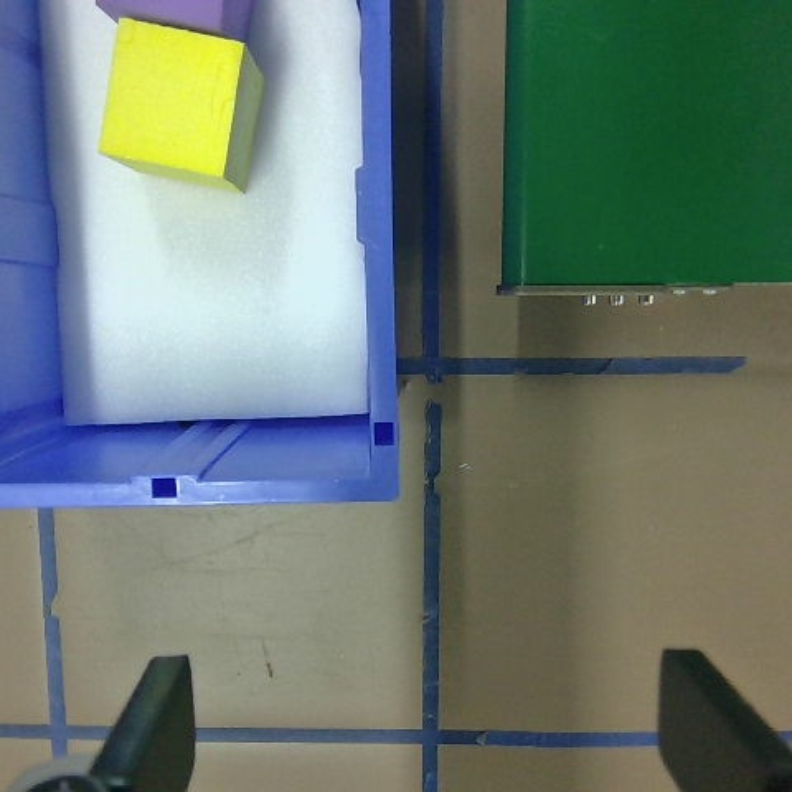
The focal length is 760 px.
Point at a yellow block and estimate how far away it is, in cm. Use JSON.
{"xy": [179, 103], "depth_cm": 35.2}
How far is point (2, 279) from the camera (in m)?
0.37
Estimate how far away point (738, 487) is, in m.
0.46
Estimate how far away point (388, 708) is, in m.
0.48
